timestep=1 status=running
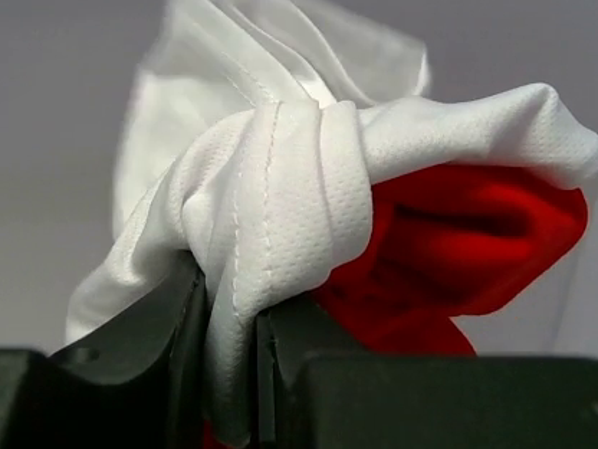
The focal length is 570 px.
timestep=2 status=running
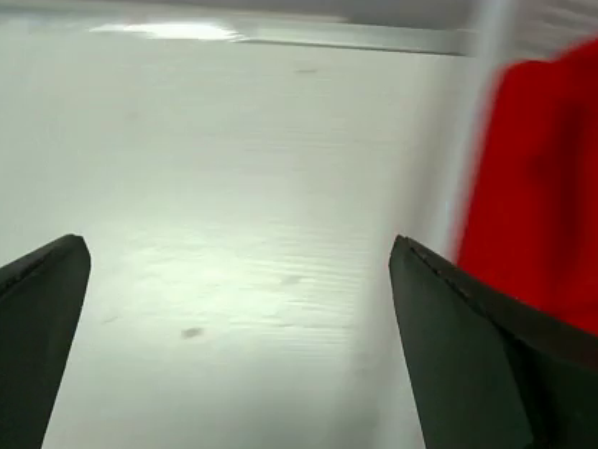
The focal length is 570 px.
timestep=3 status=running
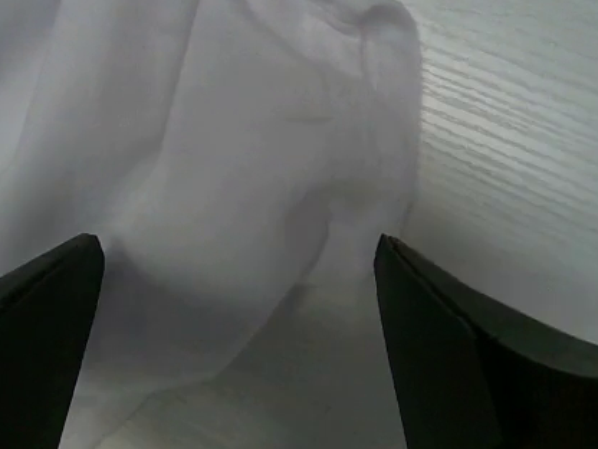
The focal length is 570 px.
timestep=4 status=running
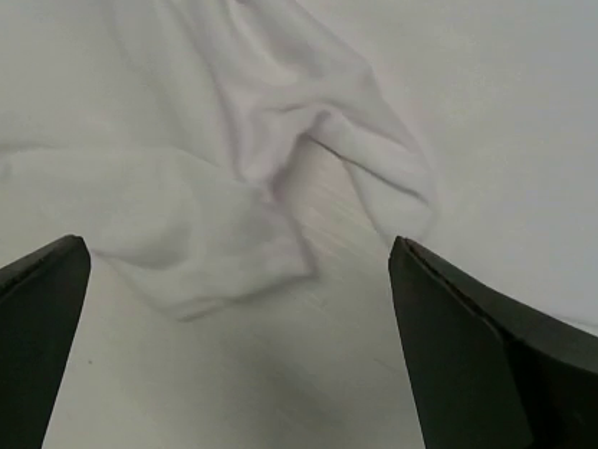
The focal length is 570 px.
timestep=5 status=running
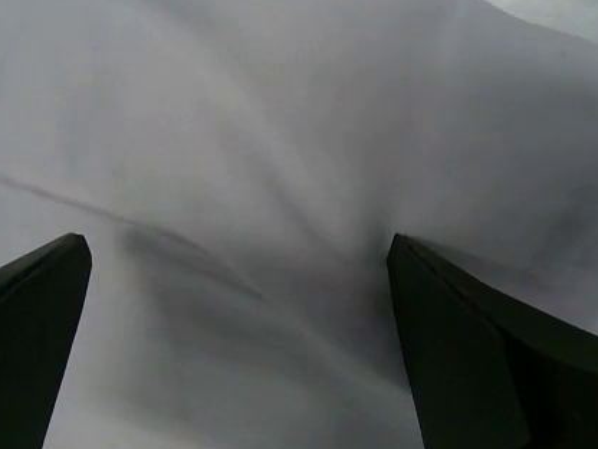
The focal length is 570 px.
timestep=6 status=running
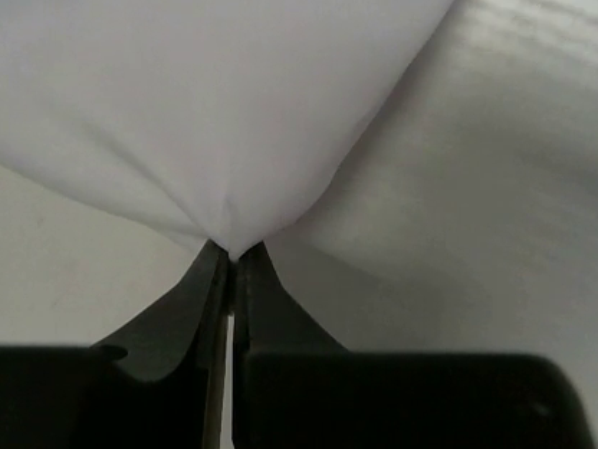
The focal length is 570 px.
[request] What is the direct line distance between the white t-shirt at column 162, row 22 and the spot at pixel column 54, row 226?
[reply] Roughly 8.2 cm.
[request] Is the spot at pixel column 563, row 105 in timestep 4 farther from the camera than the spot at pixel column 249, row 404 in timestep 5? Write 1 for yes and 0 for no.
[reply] 1
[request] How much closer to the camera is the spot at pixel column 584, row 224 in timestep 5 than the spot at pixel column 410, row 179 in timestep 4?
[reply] 11.0 cm.
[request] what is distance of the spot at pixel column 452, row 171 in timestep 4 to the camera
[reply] Roughly 24.4 cm.
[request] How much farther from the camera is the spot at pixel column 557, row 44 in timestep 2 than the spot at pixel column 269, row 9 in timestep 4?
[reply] 11.4 cm.
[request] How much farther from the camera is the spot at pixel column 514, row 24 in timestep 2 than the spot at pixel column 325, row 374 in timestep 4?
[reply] 6.4 cm.
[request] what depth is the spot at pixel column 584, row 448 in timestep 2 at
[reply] Roughly 6.5 cm.
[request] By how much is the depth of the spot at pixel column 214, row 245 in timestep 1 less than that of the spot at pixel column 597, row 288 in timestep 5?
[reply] 3.6 cm.
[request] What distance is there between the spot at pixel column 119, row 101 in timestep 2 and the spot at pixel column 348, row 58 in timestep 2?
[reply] Roughly 17.5 cm.
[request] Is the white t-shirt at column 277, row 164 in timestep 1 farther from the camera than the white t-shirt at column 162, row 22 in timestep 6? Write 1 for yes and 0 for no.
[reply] 0
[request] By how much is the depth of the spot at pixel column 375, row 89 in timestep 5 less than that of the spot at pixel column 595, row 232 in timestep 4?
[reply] 9.4 cm.
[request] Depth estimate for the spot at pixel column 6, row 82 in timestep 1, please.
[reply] Roughly 44.9 cm.
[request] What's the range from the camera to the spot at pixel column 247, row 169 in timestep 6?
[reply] Roughly 14.8 cm.
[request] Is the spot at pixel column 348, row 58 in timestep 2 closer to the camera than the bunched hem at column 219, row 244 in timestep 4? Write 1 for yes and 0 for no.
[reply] 0
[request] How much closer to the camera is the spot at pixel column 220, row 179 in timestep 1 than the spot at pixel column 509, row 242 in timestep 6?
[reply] 2.8 cm.
